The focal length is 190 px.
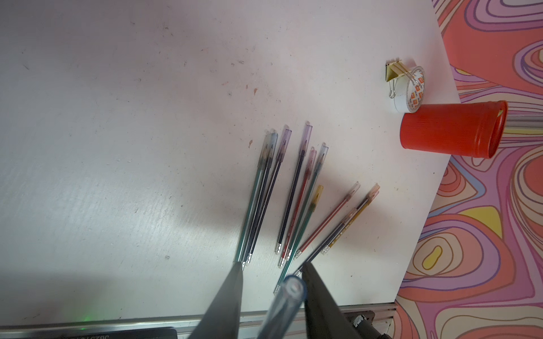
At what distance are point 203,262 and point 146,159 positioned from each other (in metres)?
0.145

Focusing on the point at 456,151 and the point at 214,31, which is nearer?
the point at 214,31

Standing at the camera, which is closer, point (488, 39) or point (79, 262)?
point (79, 262)

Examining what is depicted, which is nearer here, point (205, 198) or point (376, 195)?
point (205, 198)

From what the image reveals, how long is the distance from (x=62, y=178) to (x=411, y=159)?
2.245 feet

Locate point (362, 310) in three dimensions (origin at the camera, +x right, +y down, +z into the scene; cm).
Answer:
(26.4, 39.4, 55.5)

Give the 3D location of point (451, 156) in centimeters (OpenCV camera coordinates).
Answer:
(72.1, -3.8, 76.3)

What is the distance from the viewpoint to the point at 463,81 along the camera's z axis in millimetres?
622

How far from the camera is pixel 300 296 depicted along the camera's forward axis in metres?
0.070

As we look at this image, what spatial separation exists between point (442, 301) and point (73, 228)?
966 mm

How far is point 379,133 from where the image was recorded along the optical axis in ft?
1.389

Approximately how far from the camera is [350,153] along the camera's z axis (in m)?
0.381

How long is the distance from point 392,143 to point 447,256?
521mm

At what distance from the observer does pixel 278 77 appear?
0.856 feet

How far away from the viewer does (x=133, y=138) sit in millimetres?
188

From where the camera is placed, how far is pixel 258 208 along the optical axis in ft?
0.921

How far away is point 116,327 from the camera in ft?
0.697
